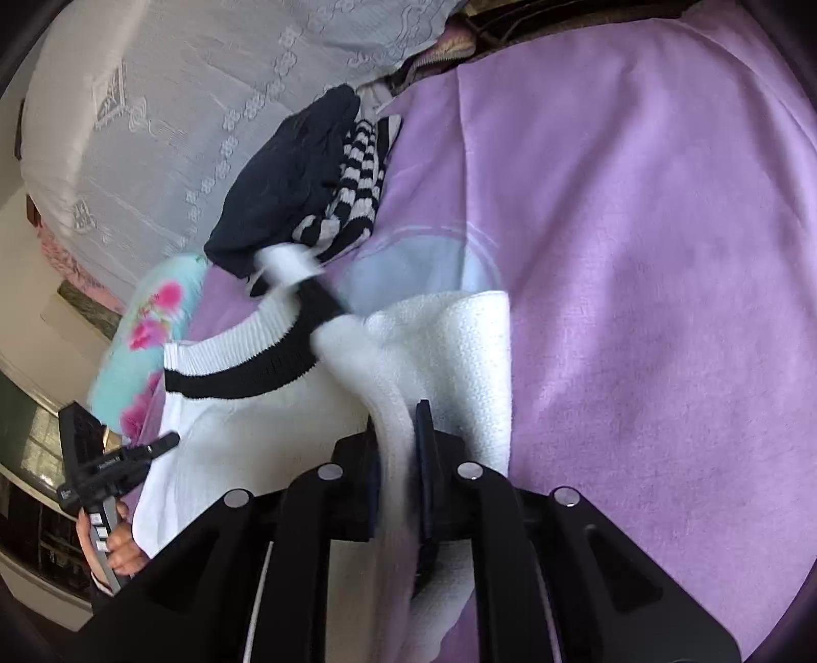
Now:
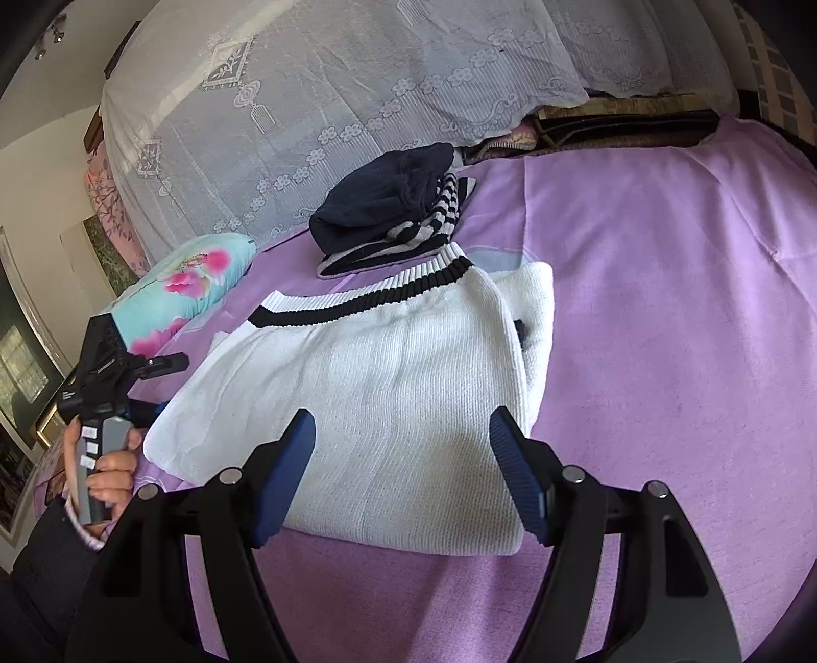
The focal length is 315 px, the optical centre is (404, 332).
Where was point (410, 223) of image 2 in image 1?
[311, 218]
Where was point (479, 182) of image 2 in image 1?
[405, 117]
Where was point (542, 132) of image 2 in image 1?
[478, 30]
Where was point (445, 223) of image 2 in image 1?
[355, 202]
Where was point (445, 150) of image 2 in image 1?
[341, 98]
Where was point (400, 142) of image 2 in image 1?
[309, 95]
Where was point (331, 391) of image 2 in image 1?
hidden
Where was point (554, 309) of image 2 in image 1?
[514, 389]
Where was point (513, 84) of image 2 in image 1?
out of view
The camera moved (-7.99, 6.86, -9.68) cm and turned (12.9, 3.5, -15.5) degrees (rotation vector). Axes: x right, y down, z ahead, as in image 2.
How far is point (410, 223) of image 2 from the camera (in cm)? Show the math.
Same point in image 1: (311, 218)
Lens distortion: too large to triangulate
Estimated depth: about 35.6 cm
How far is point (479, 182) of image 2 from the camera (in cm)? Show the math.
Same point in image 1: (405, 117)
Lens distortion: too large to triangulate
Estimated depth: about 43.4 cm
